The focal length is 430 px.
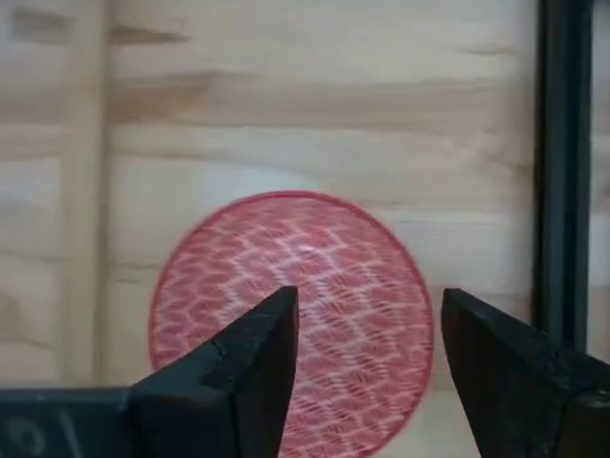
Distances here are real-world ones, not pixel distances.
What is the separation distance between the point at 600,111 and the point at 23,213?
330 millimetres

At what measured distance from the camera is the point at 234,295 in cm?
24.1

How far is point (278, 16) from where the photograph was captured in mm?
248

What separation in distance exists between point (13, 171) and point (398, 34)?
0.238 m

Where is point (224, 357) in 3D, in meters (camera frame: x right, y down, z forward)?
(-0.013, 0.020, 0.069)

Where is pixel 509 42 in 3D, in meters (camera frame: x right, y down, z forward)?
(0.116, -0.106, 0.234)

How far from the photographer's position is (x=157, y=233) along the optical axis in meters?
0.250

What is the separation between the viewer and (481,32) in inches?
9.30

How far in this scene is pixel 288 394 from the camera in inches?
3.68

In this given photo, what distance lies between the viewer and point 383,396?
233mm

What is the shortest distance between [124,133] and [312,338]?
0.526 ft

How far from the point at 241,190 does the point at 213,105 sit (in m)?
0.051

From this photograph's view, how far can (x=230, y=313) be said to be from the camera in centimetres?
24.0

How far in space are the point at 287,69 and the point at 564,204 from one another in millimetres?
170

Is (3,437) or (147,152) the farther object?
(147,152)

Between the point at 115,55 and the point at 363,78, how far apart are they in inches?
5.72

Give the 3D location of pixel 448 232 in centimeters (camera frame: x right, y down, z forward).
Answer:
(8.1, 0.2, 23.5)

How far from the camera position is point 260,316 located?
8.7 centimetres

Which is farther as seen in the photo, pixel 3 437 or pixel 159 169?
pixel 159 169

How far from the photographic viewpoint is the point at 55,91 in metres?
0.258
